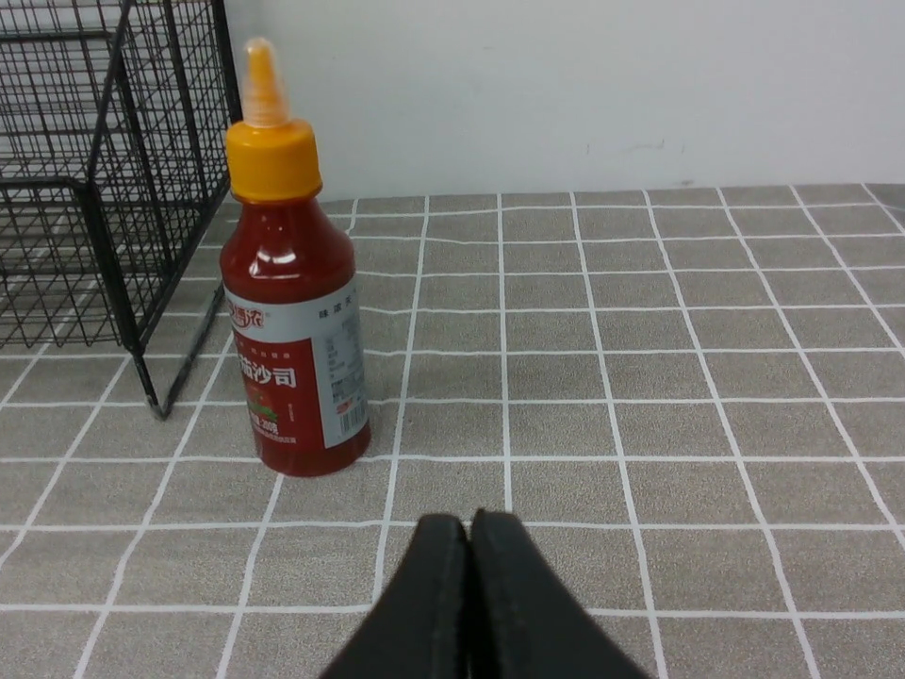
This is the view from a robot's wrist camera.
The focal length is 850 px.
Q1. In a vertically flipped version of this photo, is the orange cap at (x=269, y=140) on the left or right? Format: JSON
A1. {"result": "left"}

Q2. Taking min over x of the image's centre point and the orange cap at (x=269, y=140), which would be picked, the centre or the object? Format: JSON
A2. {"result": "the object"}

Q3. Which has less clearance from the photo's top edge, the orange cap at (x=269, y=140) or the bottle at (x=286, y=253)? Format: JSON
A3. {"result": "the orange cap"}

